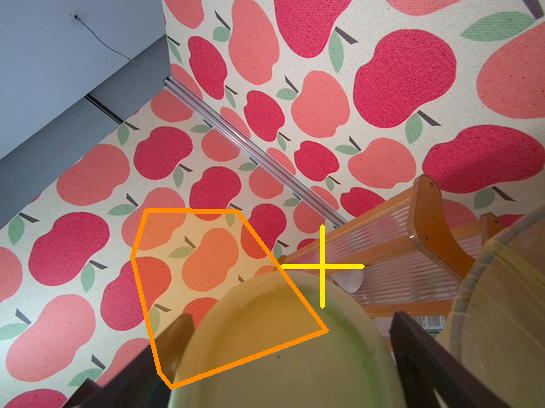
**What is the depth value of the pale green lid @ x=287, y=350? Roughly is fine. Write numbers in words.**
Nine centimetres.

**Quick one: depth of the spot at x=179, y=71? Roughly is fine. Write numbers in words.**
Seventy-eight centimetres.

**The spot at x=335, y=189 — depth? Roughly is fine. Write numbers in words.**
Seventy-four centimetres.

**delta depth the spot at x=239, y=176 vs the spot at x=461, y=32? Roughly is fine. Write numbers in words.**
Fifty-five centimetres.

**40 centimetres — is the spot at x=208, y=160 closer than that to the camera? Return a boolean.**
False

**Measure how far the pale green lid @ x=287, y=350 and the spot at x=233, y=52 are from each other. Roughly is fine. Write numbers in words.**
Sixty-five centimetres.

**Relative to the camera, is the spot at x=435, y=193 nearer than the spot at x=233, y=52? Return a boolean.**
True

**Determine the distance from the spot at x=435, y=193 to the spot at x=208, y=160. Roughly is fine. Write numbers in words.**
Seventy centimetres.

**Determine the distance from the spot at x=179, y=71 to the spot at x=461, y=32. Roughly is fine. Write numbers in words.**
Seventy-eight centimetres.

